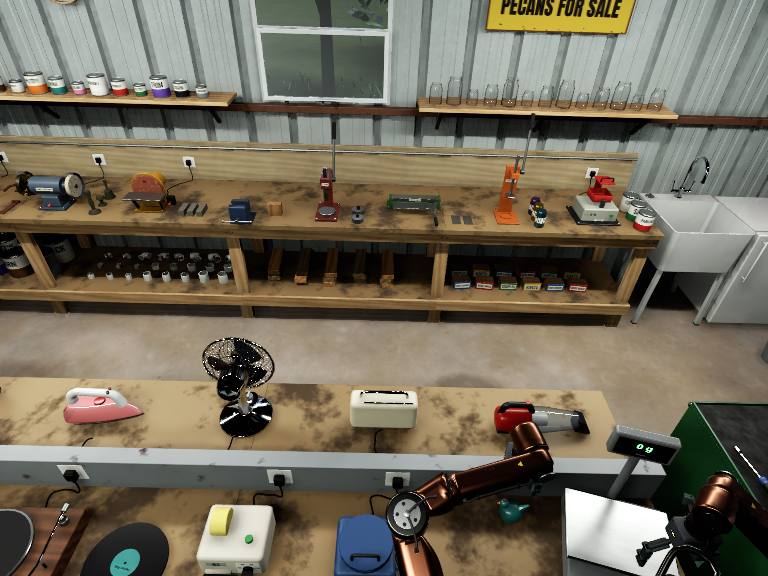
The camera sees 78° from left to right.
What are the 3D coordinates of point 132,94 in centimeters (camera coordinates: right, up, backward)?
(-168.0, 129.3, -316.3)

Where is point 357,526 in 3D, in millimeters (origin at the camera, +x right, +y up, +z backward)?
(-84, -754, -1497)

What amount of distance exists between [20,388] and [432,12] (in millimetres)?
3022

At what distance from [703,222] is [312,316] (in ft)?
10.32

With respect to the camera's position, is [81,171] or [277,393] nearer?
[277,393]

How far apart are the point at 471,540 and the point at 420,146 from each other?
9.062 feet

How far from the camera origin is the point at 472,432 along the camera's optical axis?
1.88 meters

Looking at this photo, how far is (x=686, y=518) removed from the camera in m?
1.11

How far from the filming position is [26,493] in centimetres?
163.5

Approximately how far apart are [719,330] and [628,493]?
2.76m

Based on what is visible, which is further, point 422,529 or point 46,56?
point 46,56

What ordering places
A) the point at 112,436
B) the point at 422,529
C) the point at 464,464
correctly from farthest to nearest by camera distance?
the point at 112,436
the point at 464,464
the point at 422,529

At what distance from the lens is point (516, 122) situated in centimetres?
342.7

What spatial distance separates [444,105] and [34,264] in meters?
3.11

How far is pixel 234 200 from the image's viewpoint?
307.2 centimetres

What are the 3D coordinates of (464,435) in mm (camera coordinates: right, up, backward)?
(317, -581, -1866)

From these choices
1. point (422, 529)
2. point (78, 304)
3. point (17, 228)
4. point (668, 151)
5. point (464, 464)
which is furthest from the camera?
point (78, 304)

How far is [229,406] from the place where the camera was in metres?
1.92

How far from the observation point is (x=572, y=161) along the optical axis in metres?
3.52

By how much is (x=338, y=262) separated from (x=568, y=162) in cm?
190.0

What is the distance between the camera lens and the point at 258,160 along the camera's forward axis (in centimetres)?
353.4

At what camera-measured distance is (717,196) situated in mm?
3696
